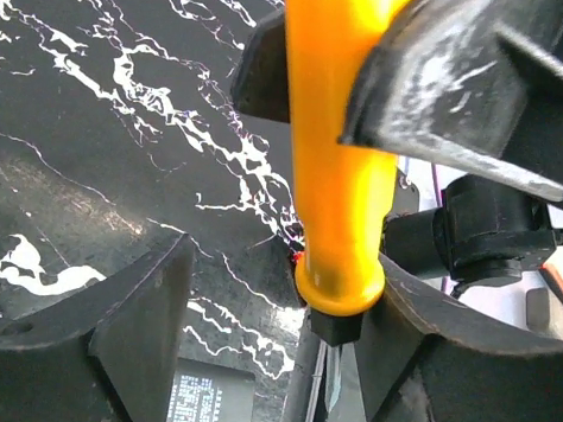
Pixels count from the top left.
range the printed label at (209, 409) to point (409, 135) (inches)	9.9
point (83, 244) depth value (inches)	10.2
z offset the printed label at (209, 409) from point (421, 16) (inches)	8.4
depth to point (169, 358) (inches)	4.9
point (409, 135) depth (inches)	2.4
further back: point (6, 199) or point (315, 392)	point (315, 392)
point (93, 315) depth value (inches)	3.3
point (6, 199) → point (169, 358) length (inches)	6.5
